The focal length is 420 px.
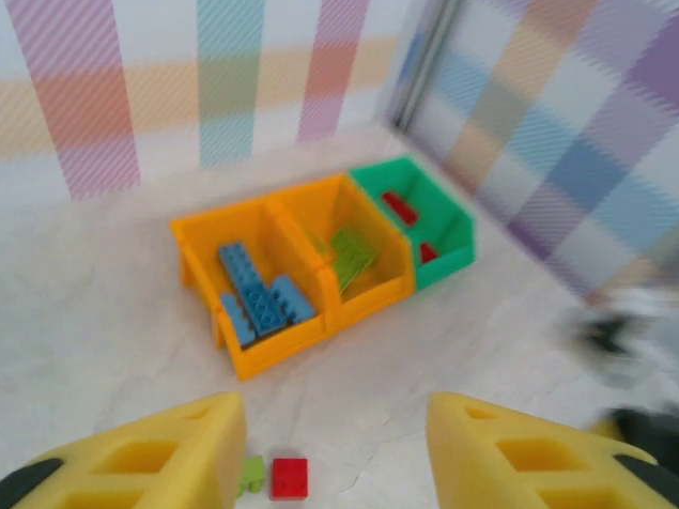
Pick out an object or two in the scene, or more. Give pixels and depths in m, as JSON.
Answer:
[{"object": "containers", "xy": [277, 351], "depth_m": 0.427}]

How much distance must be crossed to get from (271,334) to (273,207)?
14.7 cm

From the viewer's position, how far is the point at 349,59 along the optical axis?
662 mm

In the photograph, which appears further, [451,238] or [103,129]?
[451,238]

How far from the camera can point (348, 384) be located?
0.461 m

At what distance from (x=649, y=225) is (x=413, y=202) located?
334mm

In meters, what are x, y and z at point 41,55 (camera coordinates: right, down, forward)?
(-0.293, -0.196, 0.403)

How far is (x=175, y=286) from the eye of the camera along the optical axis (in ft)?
1.595

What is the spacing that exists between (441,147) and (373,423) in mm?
573

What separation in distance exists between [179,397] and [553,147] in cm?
63.8

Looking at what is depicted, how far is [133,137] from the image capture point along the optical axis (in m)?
0.523

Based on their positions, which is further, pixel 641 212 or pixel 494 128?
pixel 494 128

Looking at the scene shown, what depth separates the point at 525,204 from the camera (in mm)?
732

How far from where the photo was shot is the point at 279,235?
1.608 ft

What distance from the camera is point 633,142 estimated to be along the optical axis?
0.578 m

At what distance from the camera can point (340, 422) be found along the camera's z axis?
0.432 m

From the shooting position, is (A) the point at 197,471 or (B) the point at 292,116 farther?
(B) the point at 292,116

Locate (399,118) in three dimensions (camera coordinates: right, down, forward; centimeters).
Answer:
(12.0, -27.3, 84.3)
